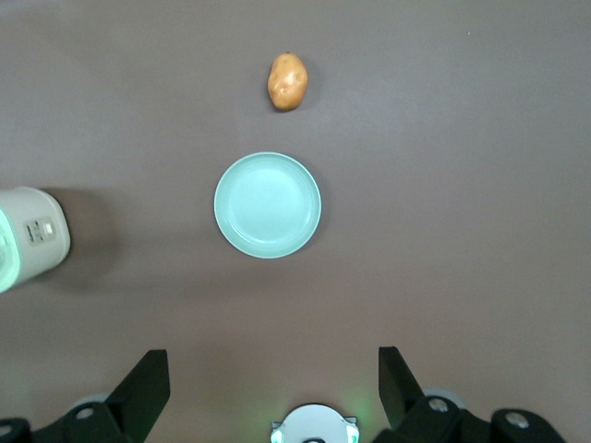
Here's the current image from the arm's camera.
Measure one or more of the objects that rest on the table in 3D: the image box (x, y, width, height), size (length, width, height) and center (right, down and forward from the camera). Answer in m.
- light blue plate: [214, 152, 107, 106], [0.194, 0.191, 0.022], [-0.052, -0.029, 0.673] m

